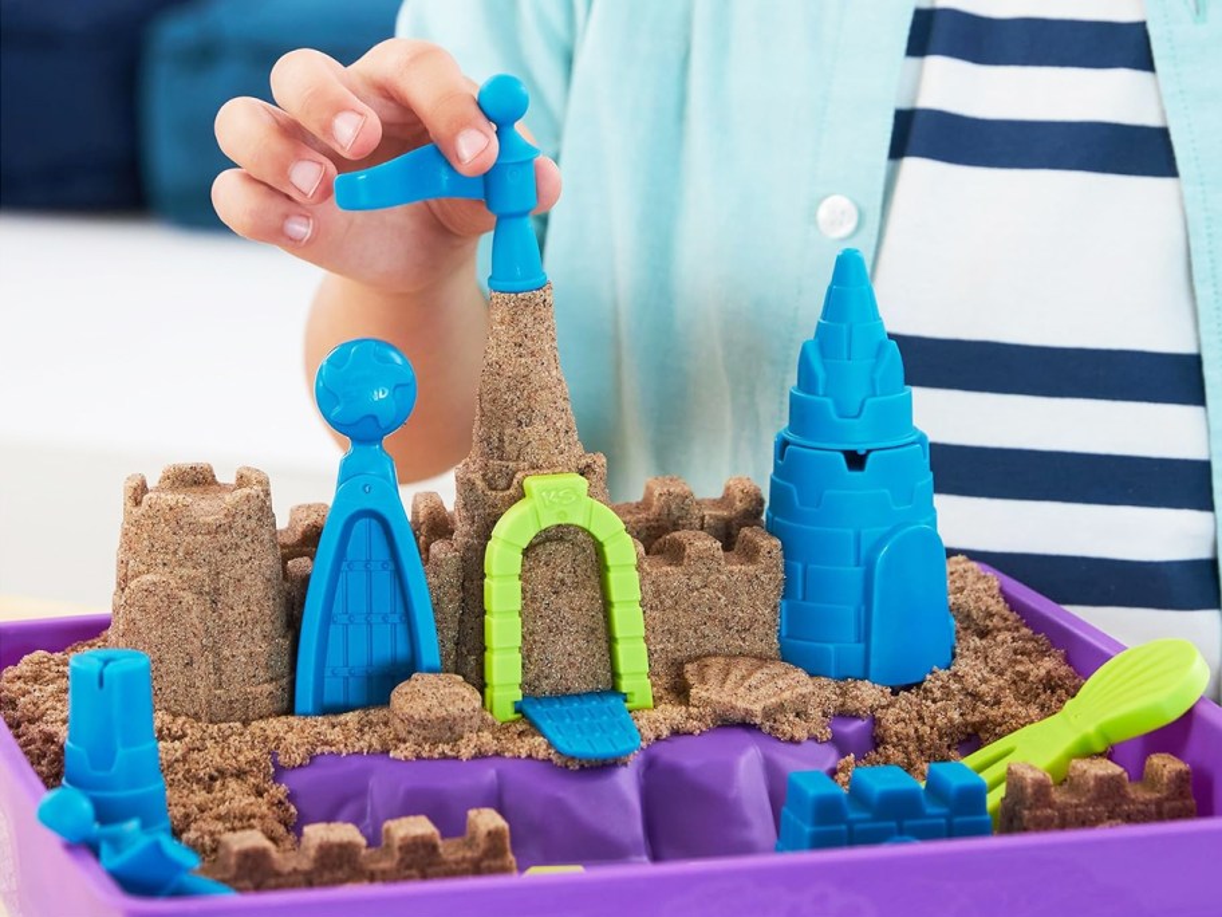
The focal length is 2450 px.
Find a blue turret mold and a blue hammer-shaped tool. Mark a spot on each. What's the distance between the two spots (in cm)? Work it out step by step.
Blue turret mold: at (859, 503), depth ≈ 57.4 cm
Blue hammer-shaped tool: at (488, 187), depth ≈ 56.3 cm
Difference in the image plane ≈ 11.3 cm
Depth difference = 57.4 - 56.3 = 1.1 cm
Straight-line distance = √(difference in the image plane² + depth difference²) = √(11.3² + 1.1²) = 11.4 cm
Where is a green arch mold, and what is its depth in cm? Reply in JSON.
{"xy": [508, 590], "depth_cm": 55.0}
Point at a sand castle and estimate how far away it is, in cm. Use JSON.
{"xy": [556, 571], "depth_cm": 56.0}
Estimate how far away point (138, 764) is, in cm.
48.6
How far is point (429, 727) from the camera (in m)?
0.530
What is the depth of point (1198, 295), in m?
0.699
